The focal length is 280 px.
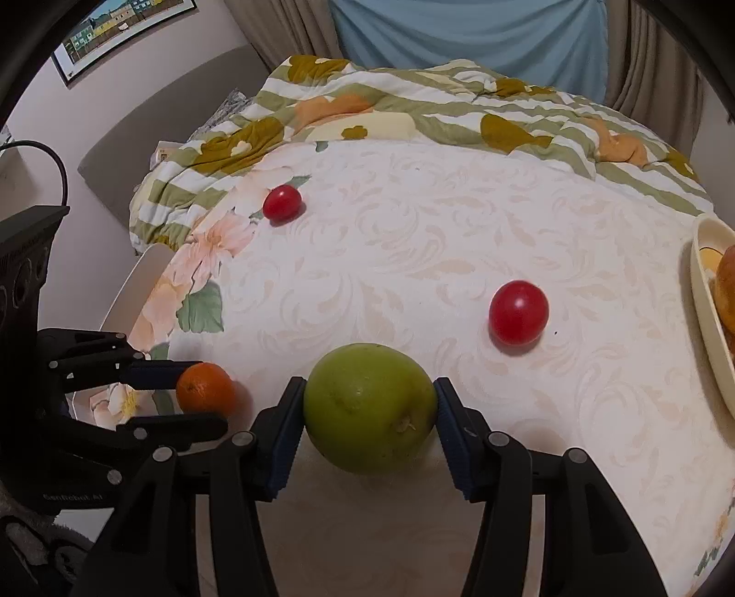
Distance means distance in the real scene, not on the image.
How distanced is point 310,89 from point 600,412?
1.101m

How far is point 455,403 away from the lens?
0.096 metres

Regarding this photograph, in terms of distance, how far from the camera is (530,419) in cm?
11.4

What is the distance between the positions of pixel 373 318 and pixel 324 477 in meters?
0.092

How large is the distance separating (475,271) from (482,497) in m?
0.129

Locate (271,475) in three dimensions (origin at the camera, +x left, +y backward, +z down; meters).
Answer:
(0.027, -0.067, 0.045)

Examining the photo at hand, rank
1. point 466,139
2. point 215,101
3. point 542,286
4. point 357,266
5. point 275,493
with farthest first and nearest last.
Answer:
point 215,101 → point 466,139 → point 357,266 → point 542,286 → point 275,493

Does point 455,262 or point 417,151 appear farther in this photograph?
point 417,151

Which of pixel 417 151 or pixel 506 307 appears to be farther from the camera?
pixel 417 151

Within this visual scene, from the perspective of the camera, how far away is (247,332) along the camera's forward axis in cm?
18.0

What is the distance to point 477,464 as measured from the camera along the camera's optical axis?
0.224ft

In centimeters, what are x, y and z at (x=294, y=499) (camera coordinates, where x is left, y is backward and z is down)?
(3.9, -12.2, 9.8)

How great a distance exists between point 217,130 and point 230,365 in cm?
101.5

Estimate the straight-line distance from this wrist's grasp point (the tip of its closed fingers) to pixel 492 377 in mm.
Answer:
62

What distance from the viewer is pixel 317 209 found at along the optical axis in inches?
8.81

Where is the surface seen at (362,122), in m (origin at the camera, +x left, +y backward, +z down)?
(0.013, -0.586, -0.475)

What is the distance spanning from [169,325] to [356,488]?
0.207 meters

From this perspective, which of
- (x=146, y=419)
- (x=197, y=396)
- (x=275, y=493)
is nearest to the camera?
(x=275, y=493)

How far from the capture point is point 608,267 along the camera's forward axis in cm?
13.7

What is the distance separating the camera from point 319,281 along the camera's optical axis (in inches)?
7.28

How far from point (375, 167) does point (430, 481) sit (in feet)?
0.812

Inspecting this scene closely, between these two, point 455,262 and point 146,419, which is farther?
point 455,262

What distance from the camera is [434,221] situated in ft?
0.614

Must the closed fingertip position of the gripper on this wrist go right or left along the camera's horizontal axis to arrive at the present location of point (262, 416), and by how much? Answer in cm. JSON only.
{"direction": "left", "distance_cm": 3.8}

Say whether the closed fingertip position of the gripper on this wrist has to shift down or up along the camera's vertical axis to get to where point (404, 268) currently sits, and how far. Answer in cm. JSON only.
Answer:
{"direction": "up", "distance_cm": 6.5}

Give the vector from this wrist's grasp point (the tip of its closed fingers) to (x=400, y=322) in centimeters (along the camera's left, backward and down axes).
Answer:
(-1.7, -2.8, -3.2)

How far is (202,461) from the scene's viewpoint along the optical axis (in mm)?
68
